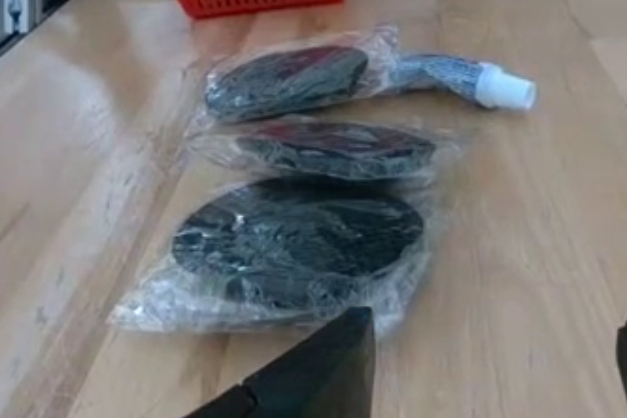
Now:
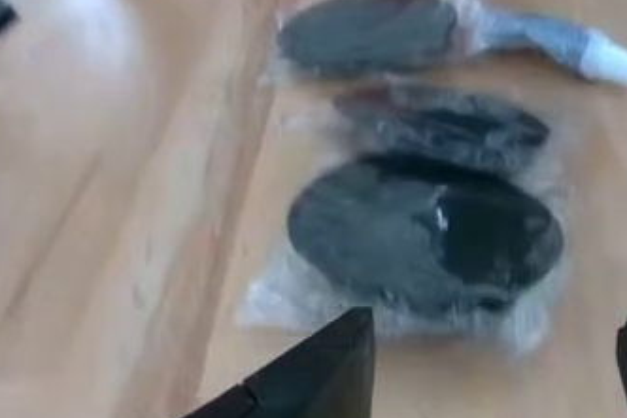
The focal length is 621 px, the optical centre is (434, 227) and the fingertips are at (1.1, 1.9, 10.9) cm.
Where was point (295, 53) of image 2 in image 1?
[218, 103]
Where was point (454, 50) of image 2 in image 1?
[361, 90]
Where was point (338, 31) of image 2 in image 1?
[259, 80]
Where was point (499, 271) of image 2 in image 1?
[357, 266]
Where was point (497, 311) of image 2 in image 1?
[352, 300]
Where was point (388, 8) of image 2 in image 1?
[306, 59]
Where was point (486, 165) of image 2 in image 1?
[364, 178]
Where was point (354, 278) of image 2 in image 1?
[231, 283]
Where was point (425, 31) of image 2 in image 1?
[336, 75]
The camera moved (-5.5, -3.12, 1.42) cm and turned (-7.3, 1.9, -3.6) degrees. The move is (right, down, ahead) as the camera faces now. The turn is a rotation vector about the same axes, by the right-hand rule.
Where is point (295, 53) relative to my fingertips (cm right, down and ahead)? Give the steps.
Match in image 1: (218, 103)
Lens distortion: small
With the camera's turn undone = (218, 103) rotated by (7.3, -1.9, 3.6) degrees = (197, 1)
Shift in x = 197 − 295 = -98 px
Pixels from centre = 197 − 434 = -237 px
Depth = (focal length × move right − pixels from centre × move ahead) / shift = (621 × (-5.5) − (-237) × 1.42) / (-98) = (-3415.5 − (-336.54)) / (-98) = -3078.96 / (-98) = 31.4 cm
Right of the camera = (x − centre x) × depth / focal length = (295 − 434) × 31.4 / 621 = -7.0 cm
Down from the camera = (y − centre y) × depth / focal length = (53 − 227) × 31.4 / 621 = -8.8 cm
From the fingertips = (right, down, depth) − fingertips = (-7.0, -8.8, 31.4) − (1.1, 1.9, 10.9) = (-8.1, -10.7, 20.5) cm
If I closed now, would that point be between the fingertips? no
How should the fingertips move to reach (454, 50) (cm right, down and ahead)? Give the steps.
Match in image 1: (361, 90)
Lens distortion: small
With the camera's turn undone = (361, 90) rotated by (7.3, -1.9, 3.6) degrees = (349, -2)
Shift in x = 349 − 454 = -105 px
Pixels from centre = 349 − 434 = -85 px
Depth = (focal length × move right − pixels from centre × move ahead) / shift = (621 × (-5.5) − (-85) × 1.42) / (-105) = (-3415.5 − (-120.7)) / (-105) = -3294.8 / (-105) = 31.4 cm
Right of the camera = (x − centre x) × depth / focal length = (454 − 434) × 31.4 / 621 = 1.0 cm
Down from the camera = (y − centre y) × depth / focal length = (50 − 227) × 31.4 / 621 = -8.9 cm
From the fingertips = (right, down, depth) − fingertips = (1.0, -8.9, 31.4) − (1.1, 1.9, 10.9) = (-0.1, -10.8, 20.5) cm
If I closed now, would that point be between the fingertips? no
